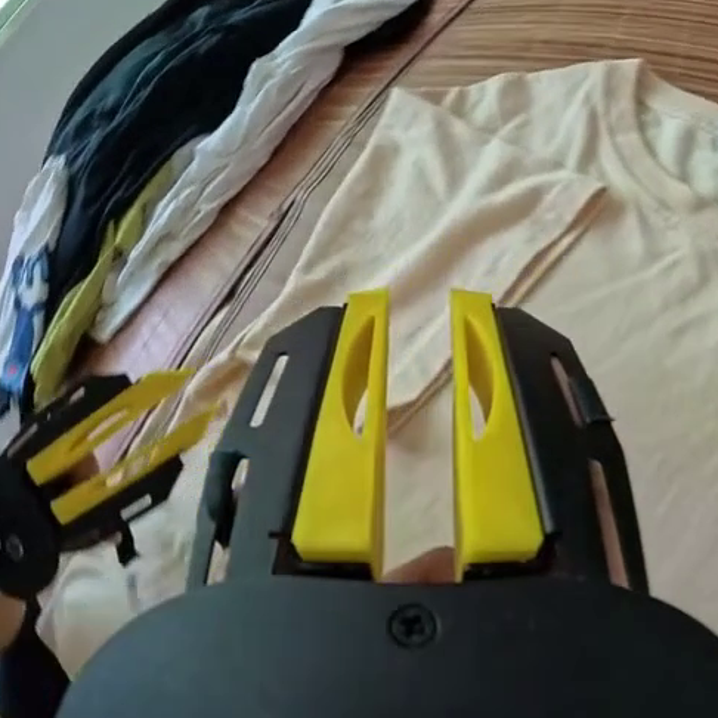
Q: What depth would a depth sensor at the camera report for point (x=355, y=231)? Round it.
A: Approx. 13 in.
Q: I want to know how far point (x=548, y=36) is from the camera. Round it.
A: Approx. 12 in.
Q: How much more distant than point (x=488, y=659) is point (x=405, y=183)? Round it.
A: Approx. 11 in.
